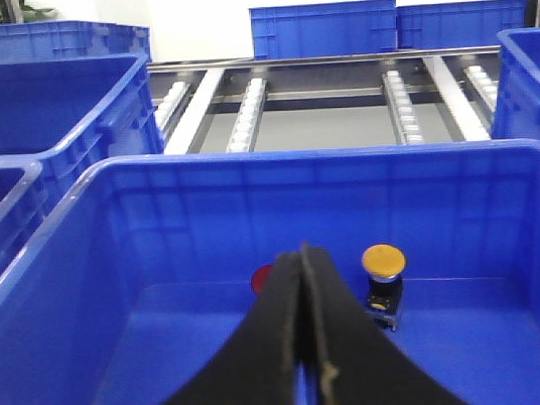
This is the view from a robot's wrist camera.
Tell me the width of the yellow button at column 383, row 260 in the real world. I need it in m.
0.038
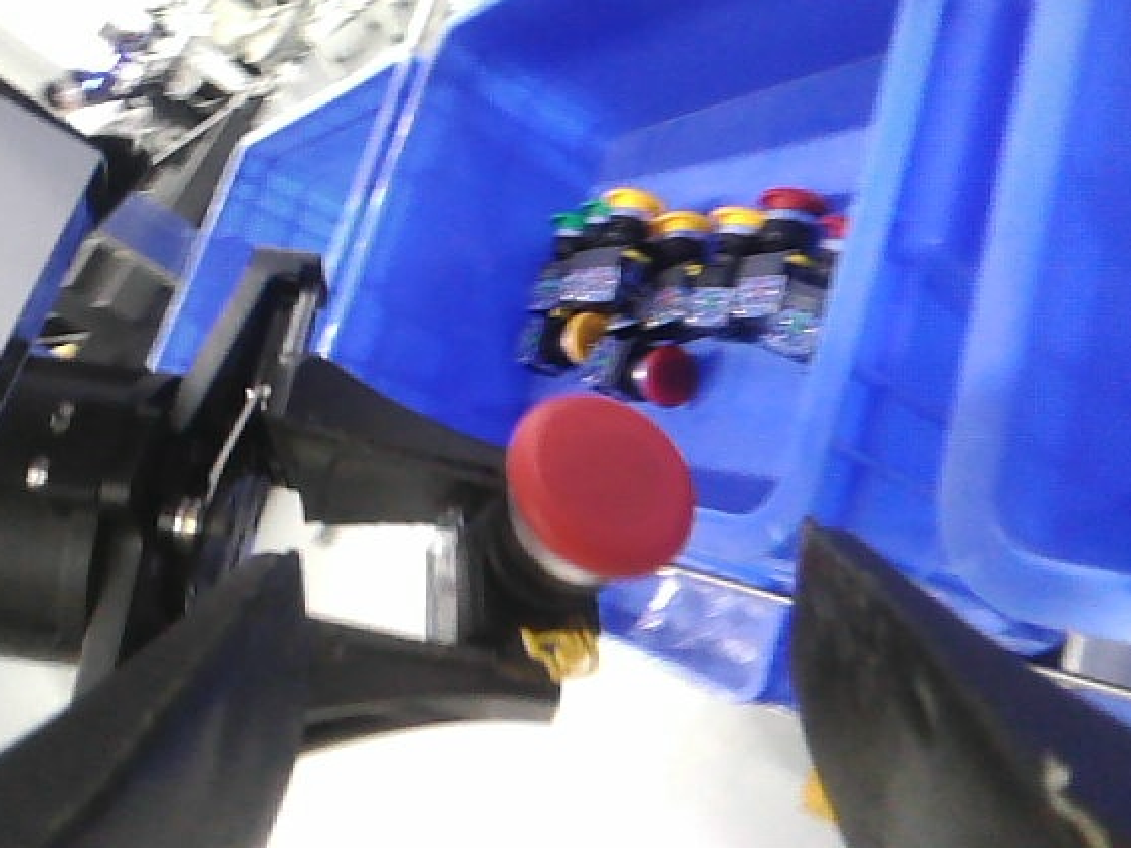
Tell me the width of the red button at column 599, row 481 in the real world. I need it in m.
0.035
